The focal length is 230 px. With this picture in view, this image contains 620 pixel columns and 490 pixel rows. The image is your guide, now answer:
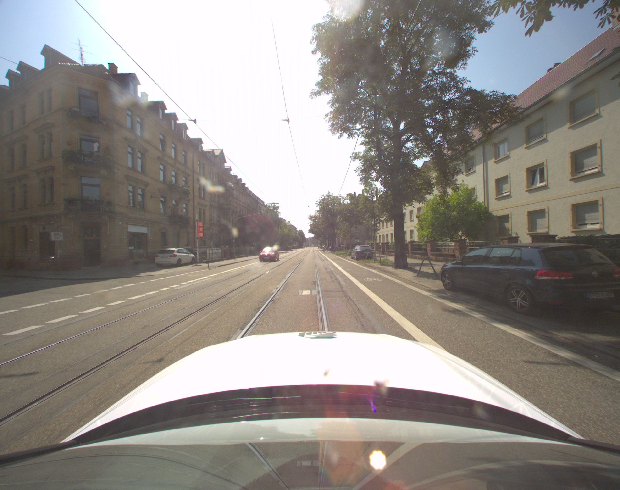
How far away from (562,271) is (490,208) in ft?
61.3

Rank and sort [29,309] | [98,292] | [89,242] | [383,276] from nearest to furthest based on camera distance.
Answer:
[29,309] → [98,292] → [383,276] → [89,242]

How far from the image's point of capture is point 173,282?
35.3 ft

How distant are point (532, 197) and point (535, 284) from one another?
52.3 feet

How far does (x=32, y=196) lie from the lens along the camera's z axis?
790 inches

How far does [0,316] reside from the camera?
560 centimetres

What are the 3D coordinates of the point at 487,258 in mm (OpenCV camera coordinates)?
(4450, 387, 5978)

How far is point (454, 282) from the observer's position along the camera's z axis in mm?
7253

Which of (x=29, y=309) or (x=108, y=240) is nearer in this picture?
(x=29, y=309)

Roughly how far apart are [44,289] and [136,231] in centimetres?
1354

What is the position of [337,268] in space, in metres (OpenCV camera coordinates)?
(1.53, 1.63, 15.24)

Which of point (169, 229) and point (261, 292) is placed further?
point (169, 229)

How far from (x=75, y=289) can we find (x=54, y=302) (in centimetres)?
286

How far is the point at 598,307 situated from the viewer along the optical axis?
480cm

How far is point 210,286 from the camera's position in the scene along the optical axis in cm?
908

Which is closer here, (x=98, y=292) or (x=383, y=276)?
(x=98, y=292)

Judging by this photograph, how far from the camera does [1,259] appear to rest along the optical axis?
2195 centimetres

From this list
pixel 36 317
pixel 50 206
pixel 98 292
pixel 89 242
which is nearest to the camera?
pixel 36 317

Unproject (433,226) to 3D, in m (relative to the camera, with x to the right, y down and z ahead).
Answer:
(10.50, -1.49, 20.43)

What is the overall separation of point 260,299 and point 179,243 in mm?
27564

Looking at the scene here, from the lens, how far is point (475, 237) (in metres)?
20.2

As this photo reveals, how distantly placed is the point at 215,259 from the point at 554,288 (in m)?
26.6

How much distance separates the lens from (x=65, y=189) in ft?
59.1
